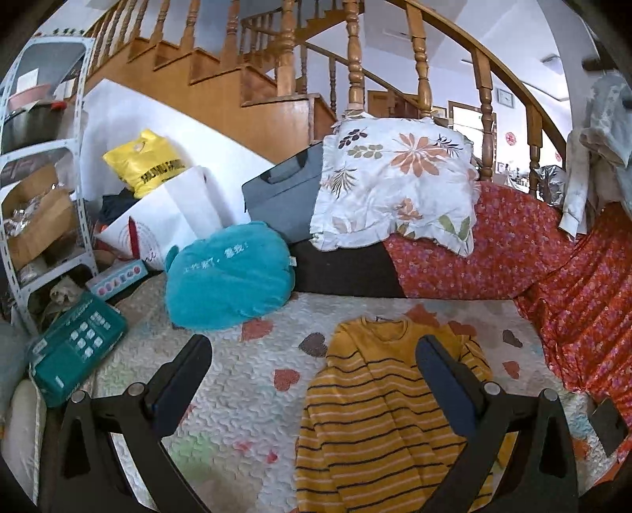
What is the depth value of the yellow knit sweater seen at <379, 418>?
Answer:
35.2 centimetres
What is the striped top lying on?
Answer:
The striped top is lying on a pale quilted cover with heart shapes on it.
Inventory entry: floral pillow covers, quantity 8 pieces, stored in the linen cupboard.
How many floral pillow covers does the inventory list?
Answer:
The inventory lists 8 pieces.
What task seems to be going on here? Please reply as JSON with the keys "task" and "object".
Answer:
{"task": "handling or folding a garment", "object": "yellow striped long-sleeved top"}
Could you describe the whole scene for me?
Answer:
Two dark gripper arms reach over a heart-patterned quilt where a yellow striped top is spread out. Behind it are a teal cushion, a floral pillow and red patterned fabric, with a cluttered metal shelf on the left. A wooden staircase with turned balusters curves across the background.
